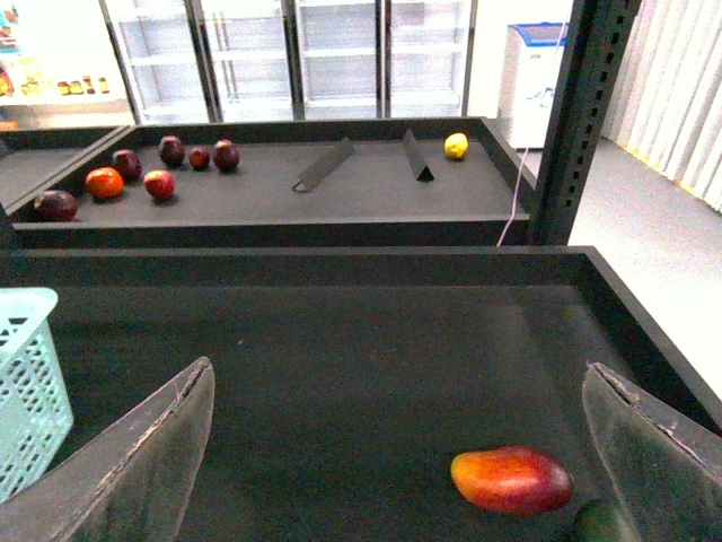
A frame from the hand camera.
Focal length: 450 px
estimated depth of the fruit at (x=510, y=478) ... 462 mm.
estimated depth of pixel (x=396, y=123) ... 1513 mm.
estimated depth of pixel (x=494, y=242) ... 919 mm.
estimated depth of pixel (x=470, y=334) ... 725 mm.
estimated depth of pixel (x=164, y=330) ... 738 mm.
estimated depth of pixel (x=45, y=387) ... 516 mm.
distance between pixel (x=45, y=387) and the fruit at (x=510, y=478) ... 529 mm.
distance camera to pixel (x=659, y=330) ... 625 mm.
